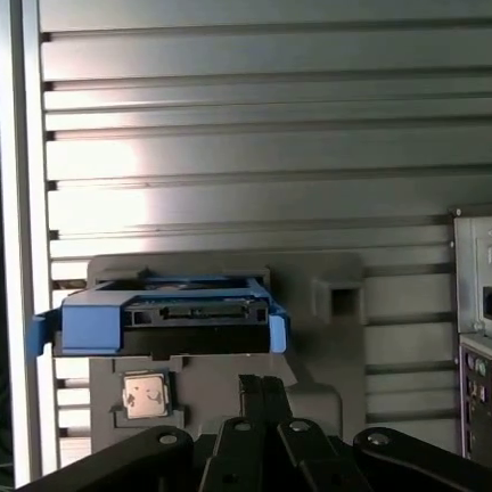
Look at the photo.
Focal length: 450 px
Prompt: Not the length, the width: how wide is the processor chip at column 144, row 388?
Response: Probably around 3 centimeters.

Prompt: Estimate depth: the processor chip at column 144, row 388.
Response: About 34 centimeters from the camera.

